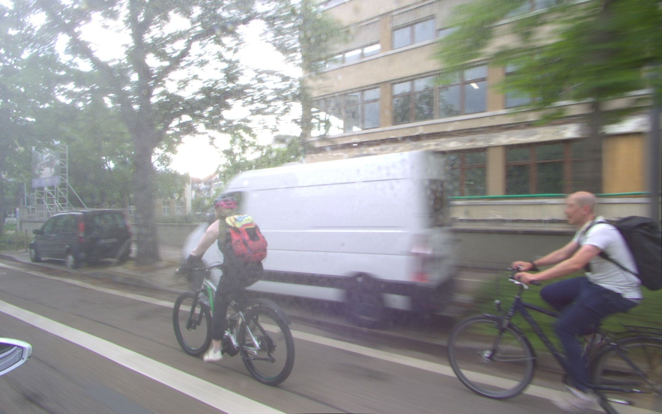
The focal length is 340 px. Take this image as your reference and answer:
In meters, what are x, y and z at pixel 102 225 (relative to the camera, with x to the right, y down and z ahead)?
(-7.77, 0.40, 11.51)

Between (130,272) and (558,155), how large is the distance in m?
20.1

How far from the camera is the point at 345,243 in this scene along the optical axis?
16.5 ft

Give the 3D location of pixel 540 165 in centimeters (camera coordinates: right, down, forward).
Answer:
(977, -214, 1581)

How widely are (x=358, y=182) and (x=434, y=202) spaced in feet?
3.62

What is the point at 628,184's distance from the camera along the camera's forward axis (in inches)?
555

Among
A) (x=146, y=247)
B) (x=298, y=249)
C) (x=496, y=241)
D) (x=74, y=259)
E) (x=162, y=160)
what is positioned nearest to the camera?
(x=298, y=249)

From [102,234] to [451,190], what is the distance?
413 inches

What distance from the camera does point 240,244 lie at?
311 cm

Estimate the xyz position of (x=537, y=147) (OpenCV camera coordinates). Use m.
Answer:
(9.96, -3.08, 16.34)

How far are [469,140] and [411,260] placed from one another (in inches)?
580

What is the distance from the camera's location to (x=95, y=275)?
925 centimetres

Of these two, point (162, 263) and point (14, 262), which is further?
point (14, 262)

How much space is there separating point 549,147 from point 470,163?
17.2ft

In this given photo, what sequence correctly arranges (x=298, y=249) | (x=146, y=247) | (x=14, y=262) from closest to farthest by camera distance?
1. (x=298, y=249)
2. (x=146, y=247)
3. (x=14, y=262)

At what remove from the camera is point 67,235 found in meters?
10.6

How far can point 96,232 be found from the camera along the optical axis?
1053 cm

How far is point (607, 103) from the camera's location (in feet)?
13.7

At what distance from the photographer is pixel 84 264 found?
1098 cm

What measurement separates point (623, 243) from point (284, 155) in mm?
44743

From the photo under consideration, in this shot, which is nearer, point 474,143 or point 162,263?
point 162,263

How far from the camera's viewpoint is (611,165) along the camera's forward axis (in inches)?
164

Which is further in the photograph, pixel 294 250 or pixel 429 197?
pixel 294 250
